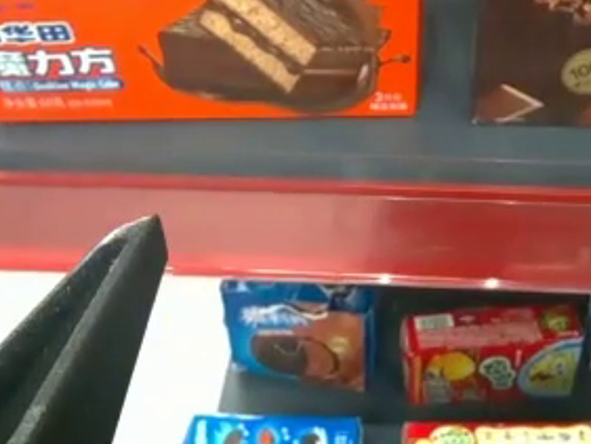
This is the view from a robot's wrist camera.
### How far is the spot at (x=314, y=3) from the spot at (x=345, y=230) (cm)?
7.7 cm.

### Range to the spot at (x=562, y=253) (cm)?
23.8 cm.

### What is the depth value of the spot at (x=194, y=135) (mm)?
266 mm.

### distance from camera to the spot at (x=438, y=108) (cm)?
26.2 cm.

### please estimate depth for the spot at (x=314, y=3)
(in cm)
23.1 cm.

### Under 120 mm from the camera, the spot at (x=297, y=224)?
No.

